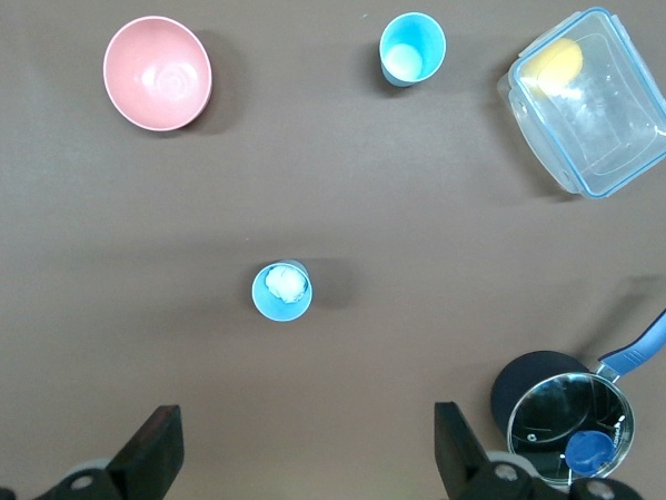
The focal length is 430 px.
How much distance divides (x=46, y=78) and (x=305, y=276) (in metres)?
0.446

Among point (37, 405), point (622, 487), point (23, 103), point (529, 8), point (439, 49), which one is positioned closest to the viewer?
point (622, 487)

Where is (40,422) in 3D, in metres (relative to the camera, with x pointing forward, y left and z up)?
(0.682, 0.465, -0.275)

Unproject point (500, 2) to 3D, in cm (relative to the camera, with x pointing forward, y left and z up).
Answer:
(55.6, -21.9, 32.3)

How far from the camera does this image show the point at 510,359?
64.5cm

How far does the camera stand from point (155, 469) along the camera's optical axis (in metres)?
0.127

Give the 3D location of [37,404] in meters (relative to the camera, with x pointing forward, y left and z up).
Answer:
(0.677, 0.467, -0.244)

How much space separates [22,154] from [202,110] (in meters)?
0.265

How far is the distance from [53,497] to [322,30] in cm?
58.6

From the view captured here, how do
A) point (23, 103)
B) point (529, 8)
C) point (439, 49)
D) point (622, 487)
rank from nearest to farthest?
1. point (622, 487)
2. point (439, 49)
3. point (529, 8)
4. point (23, 103)

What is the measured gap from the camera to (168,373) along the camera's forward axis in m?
0.662

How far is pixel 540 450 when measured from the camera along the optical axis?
61.1cm

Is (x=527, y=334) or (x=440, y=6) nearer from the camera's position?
(x=440, y=6)

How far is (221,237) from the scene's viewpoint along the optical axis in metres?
0.622

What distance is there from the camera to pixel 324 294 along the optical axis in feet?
2.079

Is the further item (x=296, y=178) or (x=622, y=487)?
(x=296, y=178)

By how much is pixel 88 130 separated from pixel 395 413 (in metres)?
0.610

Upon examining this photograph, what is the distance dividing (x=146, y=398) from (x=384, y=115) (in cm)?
55.6

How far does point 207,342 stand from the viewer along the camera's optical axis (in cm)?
65.1

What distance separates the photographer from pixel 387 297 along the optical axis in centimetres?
63.2

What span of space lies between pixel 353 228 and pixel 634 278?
0.418 meters

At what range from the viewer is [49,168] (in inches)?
24.00

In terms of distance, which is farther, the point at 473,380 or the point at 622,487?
the point at 473,380
